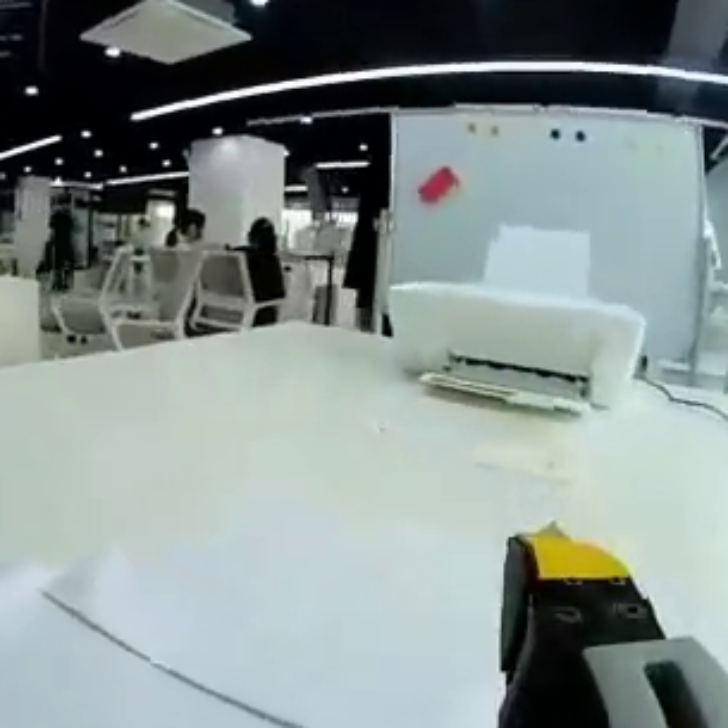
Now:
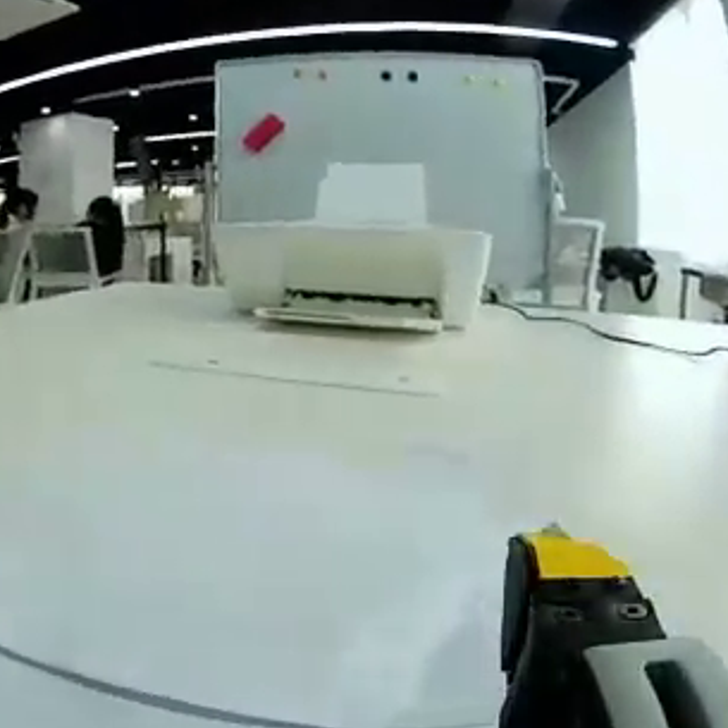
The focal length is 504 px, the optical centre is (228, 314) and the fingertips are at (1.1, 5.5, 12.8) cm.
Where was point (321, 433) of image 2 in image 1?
[466, 515]
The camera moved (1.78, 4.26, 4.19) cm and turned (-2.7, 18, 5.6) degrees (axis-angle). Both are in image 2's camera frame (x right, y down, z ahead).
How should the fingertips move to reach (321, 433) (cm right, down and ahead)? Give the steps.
Same point in image 1: (466, 515)
Lens distortion: too large to triangulate
Depth ~ 34.9 cm
Right of the camera ~ 6.6 cm
Down from the camera ~ 8.5 cm
From the fingertips = (right, down, depth) - fingertips = (6.6, 8.5, 34.9) - (1.1, 5.5, 12.8) = (5.5, 3.0, 22.1) cm
Would closing now pinch that exact spot? no
